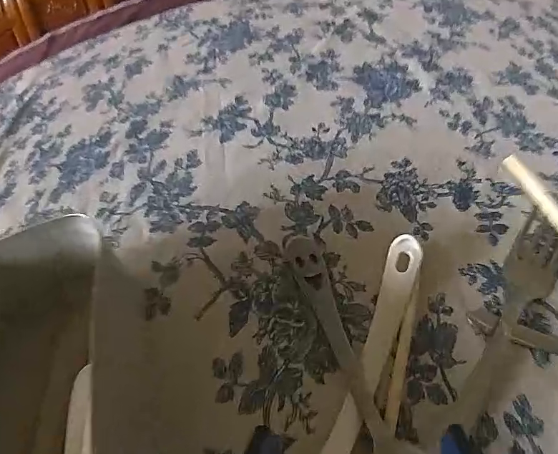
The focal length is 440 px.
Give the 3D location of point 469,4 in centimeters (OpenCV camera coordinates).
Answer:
(19.9, -26.9, 42.9)

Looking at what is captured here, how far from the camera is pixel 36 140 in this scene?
0.354m

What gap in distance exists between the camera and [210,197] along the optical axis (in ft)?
0.843

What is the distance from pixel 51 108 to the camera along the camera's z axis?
389 mm

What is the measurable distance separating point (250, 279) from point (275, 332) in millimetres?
32

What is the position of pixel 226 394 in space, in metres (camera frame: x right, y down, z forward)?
(-0.024, 0.070, 0.177)

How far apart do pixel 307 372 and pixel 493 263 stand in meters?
0.107

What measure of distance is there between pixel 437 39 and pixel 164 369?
355 mm

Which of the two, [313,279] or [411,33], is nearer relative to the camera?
[313,279]

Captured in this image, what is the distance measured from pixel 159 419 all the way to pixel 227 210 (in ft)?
0.388

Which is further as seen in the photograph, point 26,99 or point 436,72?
point 26,99

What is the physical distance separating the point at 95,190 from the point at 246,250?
0.130 m

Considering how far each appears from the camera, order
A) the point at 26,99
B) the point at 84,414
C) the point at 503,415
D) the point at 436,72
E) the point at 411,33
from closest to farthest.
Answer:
the point at 503,415
the point at 84,414
the point at 436,72
the point at 411,33
the point at 26,99

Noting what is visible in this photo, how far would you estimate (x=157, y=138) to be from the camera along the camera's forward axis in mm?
309

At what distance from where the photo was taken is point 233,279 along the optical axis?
0.707ft

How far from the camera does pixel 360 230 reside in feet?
0.735

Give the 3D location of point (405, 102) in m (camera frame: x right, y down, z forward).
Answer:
(0.085, -0.092, 0.297)

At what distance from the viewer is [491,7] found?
0.425 m

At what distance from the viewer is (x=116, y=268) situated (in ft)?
0.608

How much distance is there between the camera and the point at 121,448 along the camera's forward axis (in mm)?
133

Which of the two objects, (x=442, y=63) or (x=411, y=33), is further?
(x=411, y=33)

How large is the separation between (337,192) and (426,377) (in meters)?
0.114

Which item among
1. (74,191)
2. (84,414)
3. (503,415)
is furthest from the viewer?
(74,191)
